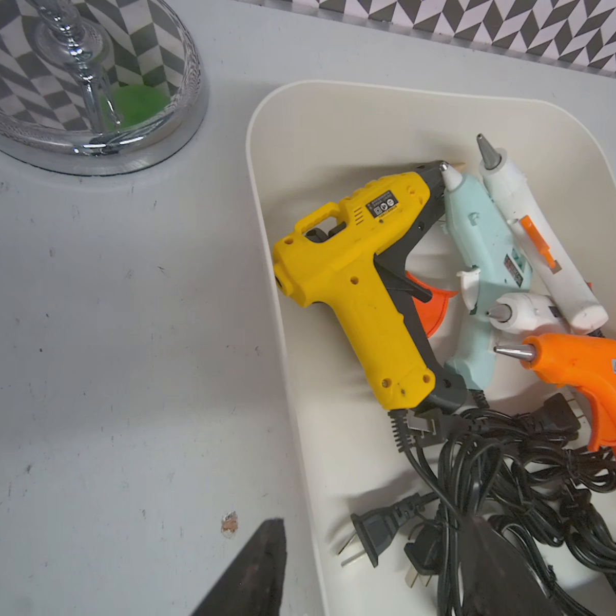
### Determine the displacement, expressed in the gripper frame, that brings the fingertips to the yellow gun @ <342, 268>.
The move is 2 mm to the right, 20 mm up and 131 mm forward.

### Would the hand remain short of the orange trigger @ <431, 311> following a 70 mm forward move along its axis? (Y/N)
Y

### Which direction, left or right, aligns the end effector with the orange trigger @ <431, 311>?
For the orange trigger @ <431, 311>, it's right.

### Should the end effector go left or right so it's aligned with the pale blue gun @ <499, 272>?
Right.

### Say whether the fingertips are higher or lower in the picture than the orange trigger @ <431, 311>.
The fingertips are lower in the picture.

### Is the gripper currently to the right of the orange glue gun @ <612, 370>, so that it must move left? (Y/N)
N

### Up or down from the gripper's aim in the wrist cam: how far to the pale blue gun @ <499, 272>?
4 mm up relative to the gripper axis.

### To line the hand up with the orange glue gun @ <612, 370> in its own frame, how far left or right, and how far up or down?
In gripper coordinates, pointing the fingers straight at the orange glue gun @ <612, 370> calls for a shift of 176 mm to the right and 41 mm down.

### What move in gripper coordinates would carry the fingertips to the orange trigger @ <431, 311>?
Measured from the fingertips in the gripper's frame, the orange trigger @ <431, 311> lies 67 mm to the right, 22 mm down and 164 mm forward.

